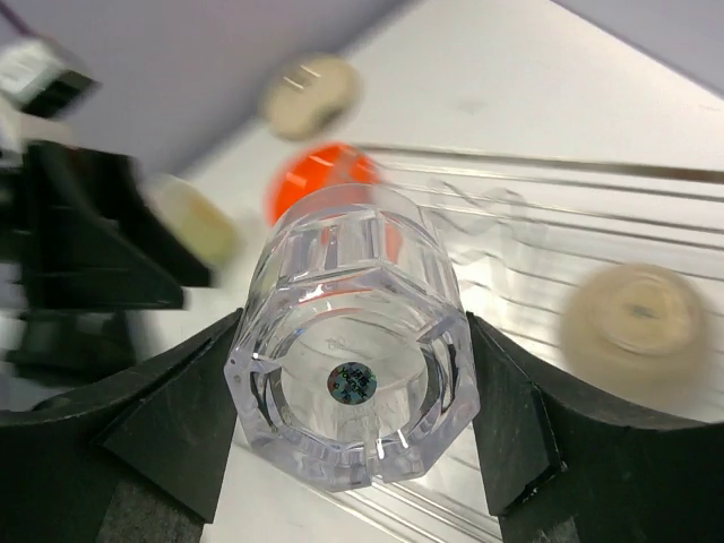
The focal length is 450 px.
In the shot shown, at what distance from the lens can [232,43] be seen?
0.657m

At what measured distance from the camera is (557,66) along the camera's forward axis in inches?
20.87

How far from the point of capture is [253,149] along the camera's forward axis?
686 millimetres

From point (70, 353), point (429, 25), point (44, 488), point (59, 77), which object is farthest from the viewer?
point (429, 25)

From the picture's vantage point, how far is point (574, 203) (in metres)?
0.451

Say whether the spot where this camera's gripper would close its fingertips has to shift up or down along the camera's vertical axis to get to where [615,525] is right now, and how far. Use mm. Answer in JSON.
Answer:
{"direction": "down", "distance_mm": 16}

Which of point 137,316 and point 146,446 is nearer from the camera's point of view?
point 146,446

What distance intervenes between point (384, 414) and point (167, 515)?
0.192ft

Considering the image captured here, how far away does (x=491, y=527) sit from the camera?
0.365 metres

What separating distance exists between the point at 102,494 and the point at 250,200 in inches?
23.69

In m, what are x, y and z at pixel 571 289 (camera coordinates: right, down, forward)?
(0.189, 0.019, 0.417)

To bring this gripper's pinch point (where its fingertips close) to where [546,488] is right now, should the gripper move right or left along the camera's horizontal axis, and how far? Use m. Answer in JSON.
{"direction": "right", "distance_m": 0.035}

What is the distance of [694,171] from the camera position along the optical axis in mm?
418

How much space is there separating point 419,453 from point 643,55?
0.548 m

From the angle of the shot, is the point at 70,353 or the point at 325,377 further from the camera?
the point at 70,353

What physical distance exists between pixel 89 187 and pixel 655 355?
1.329ft

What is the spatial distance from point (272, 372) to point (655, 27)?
544mm

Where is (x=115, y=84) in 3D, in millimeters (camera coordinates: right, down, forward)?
(-361, -262, 623)

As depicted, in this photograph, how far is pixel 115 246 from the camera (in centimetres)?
26.6

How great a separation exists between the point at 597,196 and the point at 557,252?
7.3cm

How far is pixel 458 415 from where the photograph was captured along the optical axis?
12.4cm

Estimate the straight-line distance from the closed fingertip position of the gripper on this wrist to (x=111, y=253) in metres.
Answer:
0.193

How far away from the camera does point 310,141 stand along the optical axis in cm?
64.4

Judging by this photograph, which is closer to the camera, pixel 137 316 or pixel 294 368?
pixel 294 368

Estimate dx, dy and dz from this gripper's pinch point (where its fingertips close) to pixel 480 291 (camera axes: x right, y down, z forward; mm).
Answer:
(116, 4, 301)

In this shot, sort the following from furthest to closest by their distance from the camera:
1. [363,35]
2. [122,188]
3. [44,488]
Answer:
[363,35], [122,188], [44,488]

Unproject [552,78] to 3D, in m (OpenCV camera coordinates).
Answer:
(0.216, -0.227, 0.526)
